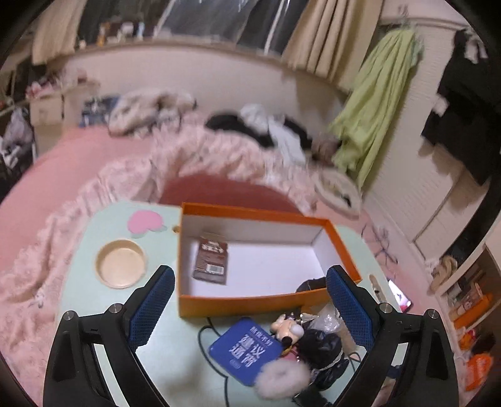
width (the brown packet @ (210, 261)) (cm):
4.2
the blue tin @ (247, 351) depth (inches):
6.5
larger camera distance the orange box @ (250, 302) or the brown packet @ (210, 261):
brown packet
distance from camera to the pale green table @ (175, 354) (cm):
15.6
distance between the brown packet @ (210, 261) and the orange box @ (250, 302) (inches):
3.5
